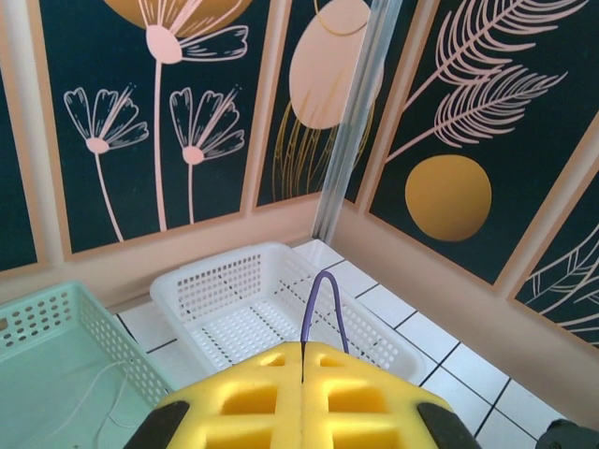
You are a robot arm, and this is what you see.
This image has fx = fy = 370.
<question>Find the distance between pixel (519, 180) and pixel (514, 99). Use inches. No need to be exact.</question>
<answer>5 in</answer>
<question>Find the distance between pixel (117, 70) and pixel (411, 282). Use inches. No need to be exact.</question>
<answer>27 in</answer>
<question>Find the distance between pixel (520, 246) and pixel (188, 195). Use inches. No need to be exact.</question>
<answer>24 in</answer>
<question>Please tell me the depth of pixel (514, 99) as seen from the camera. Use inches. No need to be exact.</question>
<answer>24 in</answer>
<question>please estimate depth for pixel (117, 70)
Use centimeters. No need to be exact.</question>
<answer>46 cm</answer>
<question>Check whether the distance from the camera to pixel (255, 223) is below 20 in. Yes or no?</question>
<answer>no</answer>
